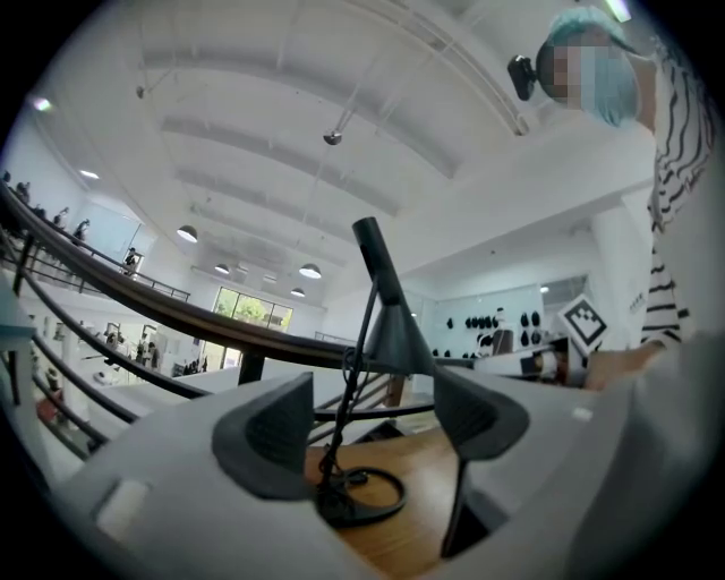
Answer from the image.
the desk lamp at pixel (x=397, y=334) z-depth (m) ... 0.27
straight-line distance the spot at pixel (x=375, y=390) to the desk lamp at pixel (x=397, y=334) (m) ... 2.34
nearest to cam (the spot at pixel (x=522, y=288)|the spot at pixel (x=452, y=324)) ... spot at pixel (x=522, y=288)
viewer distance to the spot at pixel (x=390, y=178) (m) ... 2.88
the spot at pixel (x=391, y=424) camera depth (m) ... 1.78
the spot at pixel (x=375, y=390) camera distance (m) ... 2.18
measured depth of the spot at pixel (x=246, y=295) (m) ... 5.81
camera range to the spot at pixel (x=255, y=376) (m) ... 0.42
